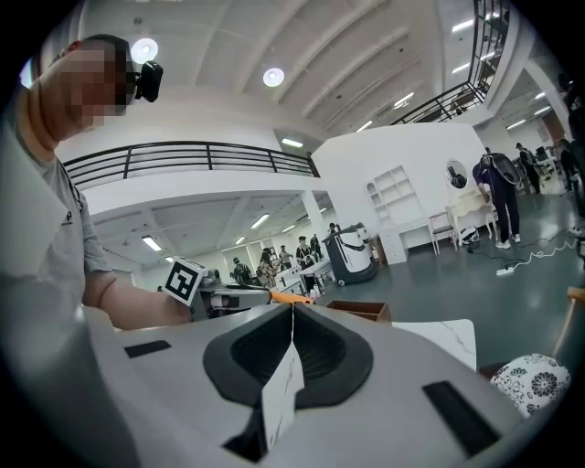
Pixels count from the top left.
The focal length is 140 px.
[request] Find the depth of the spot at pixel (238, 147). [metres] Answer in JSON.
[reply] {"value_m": 2.67}
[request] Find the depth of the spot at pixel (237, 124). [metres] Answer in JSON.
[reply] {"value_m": 2.94}
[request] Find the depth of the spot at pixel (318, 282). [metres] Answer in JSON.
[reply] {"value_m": 2.74}
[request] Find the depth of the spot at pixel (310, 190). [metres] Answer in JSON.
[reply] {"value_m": 3.42}
